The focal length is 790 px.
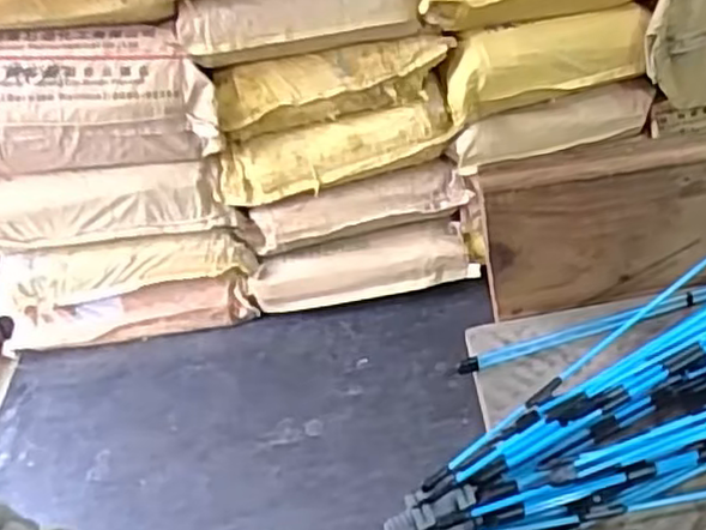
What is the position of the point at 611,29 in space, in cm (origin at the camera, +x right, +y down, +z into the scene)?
(45.7, -41.7, 132.2)

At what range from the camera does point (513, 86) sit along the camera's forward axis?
1.34 meters

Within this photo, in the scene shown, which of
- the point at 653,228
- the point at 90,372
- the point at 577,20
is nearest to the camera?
the point at 653,228

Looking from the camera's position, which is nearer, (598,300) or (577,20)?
(598,300)

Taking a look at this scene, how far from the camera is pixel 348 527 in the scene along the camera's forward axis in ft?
4.12

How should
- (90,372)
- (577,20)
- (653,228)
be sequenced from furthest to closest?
(90,372), (577,20), (653,228)

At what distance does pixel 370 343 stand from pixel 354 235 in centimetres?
20.1

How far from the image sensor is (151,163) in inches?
56.24

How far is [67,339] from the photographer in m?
1.60

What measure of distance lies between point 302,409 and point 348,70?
0.58 m

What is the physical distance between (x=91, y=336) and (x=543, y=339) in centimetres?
129.6

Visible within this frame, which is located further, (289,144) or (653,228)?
(289,144)

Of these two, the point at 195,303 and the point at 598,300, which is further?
the point at 195,303

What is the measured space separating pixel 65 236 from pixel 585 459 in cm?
125.5

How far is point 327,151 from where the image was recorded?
1.44m

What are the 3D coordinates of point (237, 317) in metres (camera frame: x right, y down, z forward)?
(-0.202, 0.089, 1.600)

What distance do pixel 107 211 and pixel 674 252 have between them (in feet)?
3.85

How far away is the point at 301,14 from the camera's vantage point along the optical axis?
129.4 cm

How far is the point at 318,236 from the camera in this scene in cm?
151.6

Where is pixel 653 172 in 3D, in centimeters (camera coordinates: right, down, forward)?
(15.8, -4.7, 39.6)

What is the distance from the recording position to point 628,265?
44.1 cm

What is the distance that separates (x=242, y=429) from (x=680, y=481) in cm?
113.5

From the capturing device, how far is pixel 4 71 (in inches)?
51.44
